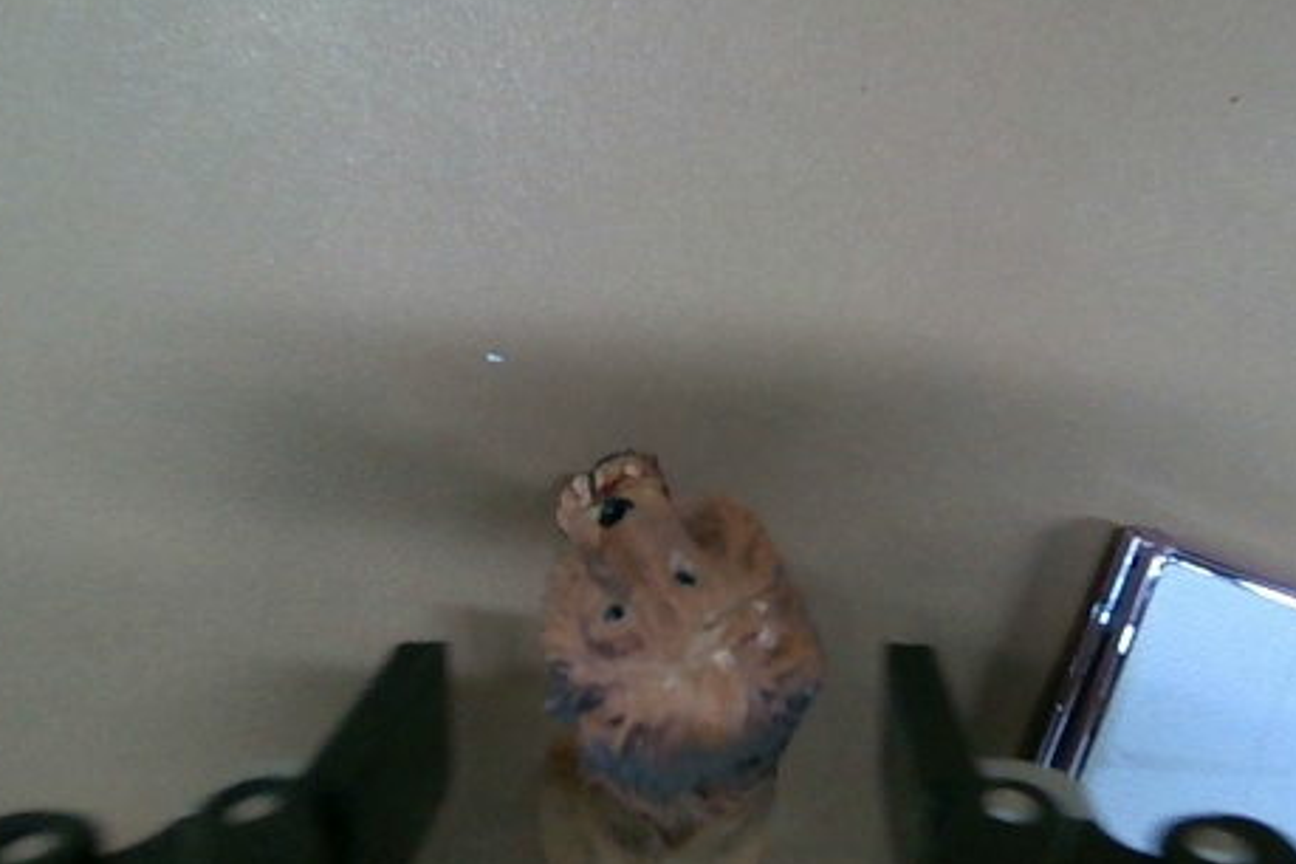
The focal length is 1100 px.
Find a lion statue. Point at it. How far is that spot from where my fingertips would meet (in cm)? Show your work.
Where the fingertips would meet: pixel (665, 696), depth ≈ 16.4 cm
Lion statue: pixel (667, 684), depth ≈ 11.6 cm
Forward = object depth - fingertip depth = 11.6 - 16.4 = -4.8 cm
Right of the fingertips ≈ 0.3 cm
Down from the fingertips ≈ -2.0 cm
Total distance = sqrt(forward^2 + right^2 + down^2) = sqrt((-4.8)^2 + 0.3^2 + (-2.0)^2) = 5.2 cm
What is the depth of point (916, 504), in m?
0.191
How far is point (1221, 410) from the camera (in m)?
0.198
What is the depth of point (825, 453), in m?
0.188
